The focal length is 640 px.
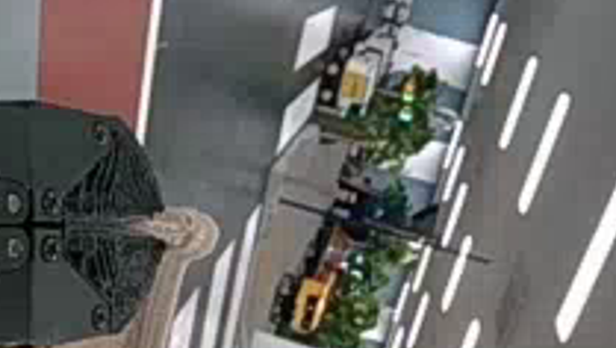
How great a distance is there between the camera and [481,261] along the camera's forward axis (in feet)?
24.485

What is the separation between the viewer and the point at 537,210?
5.852 metres

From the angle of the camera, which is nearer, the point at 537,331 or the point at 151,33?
the point at 151,33

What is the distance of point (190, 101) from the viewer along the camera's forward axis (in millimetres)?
3812

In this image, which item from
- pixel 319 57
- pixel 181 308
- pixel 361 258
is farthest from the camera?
pixel 361 258

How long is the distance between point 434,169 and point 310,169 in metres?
5.346

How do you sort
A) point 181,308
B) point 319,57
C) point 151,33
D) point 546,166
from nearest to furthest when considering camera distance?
point 151,33
point 181,308
point 546,166
point 319,57

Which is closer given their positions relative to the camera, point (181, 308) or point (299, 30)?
point (181, 308)

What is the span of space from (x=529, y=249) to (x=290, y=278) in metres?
4.842

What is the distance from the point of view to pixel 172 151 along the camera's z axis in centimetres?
373.2

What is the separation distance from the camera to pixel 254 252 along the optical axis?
714.2 centimetres

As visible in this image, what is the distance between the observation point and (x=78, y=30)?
2.388 metres

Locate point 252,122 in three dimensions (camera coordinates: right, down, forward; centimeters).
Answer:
(-45.6, -42.6, 554.5)

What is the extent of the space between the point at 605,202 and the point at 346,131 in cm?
507.9

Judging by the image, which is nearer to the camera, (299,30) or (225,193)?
(225,193)

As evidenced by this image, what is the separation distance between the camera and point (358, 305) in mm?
11116

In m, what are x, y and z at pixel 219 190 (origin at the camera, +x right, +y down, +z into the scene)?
(-0.664, 0.135, 5.025)

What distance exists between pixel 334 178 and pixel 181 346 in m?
5.774

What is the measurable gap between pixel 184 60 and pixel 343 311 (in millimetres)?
8054

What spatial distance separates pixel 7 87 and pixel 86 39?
0.478 metres

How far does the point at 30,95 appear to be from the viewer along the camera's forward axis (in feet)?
7.221

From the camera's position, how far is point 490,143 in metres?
9.540

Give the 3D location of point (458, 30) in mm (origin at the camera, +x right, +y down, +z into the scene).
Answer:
(3501, -3292, 14763)
